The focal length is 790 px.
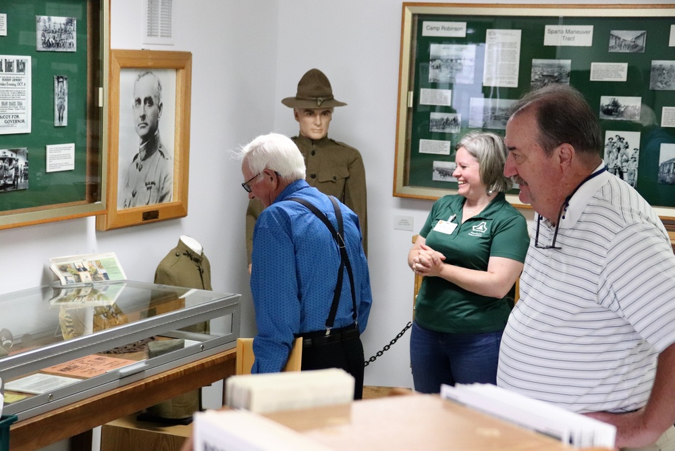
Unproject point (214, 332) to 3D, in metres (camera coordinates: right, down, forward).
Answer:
(-0.57, 0.50, 3.68)

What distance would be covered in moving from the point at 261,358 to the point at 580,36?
3.13 m

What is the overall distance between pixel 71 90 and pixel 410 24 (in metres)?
2.43

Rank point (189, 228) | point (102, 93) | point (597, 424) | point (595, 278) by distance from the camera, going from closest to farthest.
1. point (597, 424)
2. point (595, 278)
3. point (102, 93)
4. point (189, 228)

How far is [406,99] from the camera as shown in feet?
17.0

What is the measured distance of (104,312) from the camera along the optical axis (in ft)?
10.5

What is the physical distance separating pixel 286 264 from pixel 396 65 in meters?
2.76

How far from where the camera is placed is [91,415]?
112 inches

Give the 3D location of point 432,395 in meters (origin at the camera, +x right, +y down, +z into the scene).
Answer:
(0.12, 0.22, 1.02)

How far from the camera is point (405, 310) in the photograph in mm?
5473

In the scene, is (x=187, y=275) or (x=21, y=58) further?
(x=187, y=275)

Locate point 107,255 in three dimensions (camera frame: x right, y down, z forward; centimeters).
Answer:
(-110, 15, 376)

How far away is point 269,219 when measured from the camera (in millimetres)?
2906

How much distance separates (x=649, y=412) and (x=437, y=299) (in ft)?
5.57

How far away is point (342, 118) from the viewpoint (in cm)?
545

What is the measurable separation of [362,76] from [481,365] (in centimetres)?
255

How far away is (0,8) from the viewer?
307 cm

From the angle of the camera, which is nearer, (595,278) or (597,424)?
(597,424)

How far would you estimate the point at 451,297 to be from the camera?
3504 mm

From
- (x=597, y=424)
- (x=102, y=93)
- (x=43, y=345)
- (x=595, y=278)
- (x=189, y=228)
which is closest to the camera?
(x=597, y=424)

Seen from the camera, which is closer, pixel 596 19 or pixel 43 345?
pixel 43 345

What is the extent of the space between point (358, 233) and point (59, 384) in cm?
126

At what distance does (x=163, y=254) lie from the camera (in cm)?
434
